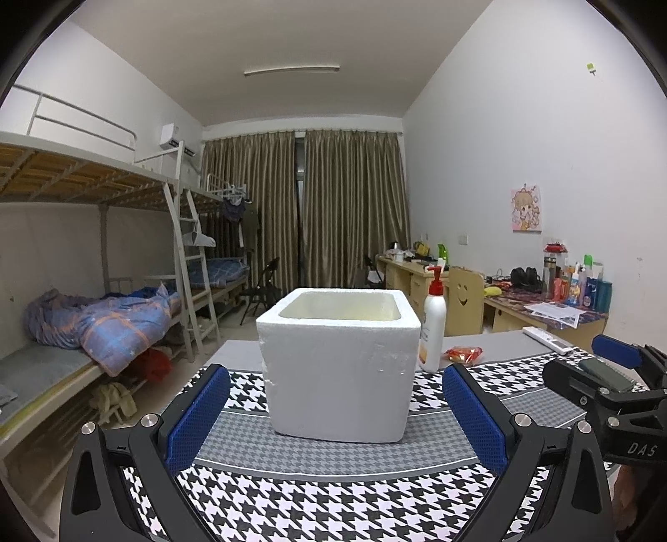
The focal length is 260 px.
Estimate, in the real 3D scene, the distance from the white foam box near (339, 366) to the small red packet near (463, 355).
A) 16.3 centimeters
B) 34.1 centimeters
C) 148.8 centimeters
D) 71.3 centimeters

B)

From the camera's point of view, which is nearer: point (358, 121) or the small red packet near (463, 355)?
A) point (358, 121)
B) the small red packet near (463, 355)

B)

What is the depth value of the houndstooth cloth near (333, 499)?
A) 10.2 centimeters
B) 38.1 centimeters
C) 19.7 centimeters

C)

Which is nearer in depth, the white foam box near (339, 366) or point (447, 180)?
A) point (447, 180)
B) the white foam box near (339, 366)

B)

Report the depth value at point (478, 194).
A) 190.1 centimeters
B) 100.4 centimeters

A)

